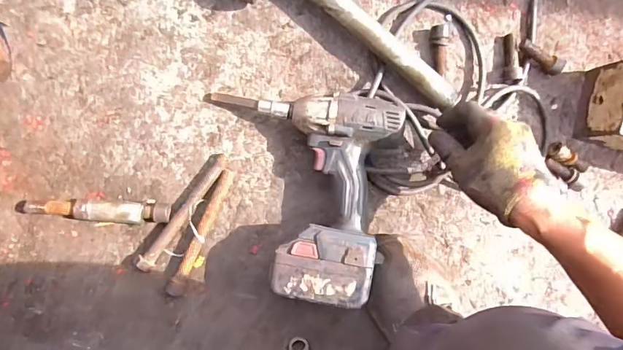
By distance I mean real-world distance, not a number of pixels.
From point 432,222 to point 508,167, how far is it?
18.4cm

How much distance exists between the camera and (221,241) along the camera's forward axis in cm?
53.2

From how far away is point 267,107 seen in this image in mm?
507

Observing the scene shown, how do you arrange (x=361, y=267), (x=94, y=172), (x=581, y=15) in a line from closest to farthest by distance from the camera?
(x=361, y=267), (x=94, y=172), (x=581, y=15)

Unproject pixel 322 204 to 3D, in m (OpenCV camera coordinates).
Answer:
(0.015, 0.039, 0.554)

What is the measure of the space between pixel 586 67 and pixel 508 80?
0.13 meters

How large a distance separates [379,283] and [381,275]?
13mm

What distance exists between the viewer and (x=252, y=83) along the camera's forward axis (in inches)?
21.09

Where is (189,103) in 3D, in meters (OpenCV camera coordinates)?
(-0.154, -0.090, 0.522)

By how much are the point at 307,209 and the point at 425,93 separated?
214mm

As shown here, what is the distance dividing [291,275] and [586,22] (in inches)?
21.43

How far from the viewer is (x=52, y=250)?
51.0 cm

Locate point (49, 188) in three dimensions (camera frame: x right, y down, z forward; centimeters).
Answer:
(-32.2, 1.7, 50.8)

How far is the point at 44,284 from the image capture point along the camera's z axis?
1.665 feet

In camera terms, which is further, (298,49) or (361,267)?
(298,49)

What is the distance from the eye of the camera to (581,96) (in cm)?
58.9

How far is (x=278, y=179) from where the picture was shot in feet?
1.77

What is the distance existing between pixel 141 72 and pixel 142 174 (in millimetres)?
127

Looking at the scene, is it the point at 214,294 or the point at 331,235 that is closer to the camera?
the point at 331,235

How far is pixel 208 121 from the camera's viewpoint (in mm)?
526

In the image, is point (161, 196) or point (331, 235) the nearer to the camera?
point (331, 235)

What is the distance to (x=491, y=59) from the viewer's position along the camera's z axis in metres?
0.57

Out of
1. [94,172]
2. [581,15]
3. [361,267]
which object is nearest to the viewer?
[361,267]
